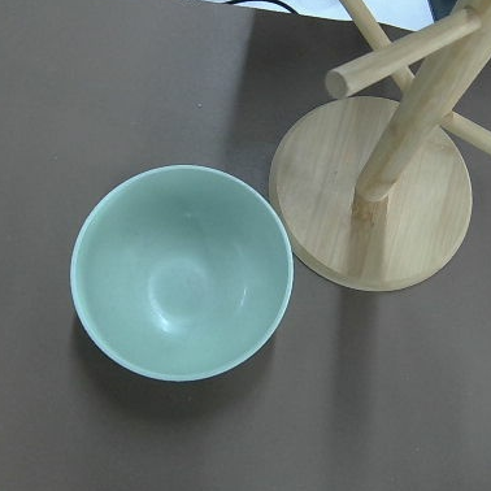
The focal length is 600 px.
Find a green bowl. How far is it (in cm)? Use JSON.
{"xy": [181, 269], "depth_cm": 41.3}
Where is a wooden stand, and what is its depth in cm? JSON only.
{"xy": [374, 208], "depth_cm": 43.2}
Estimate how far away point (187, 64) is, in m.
0.473
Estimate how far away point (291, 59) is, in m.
0.480
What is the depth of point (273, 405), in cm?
39.6
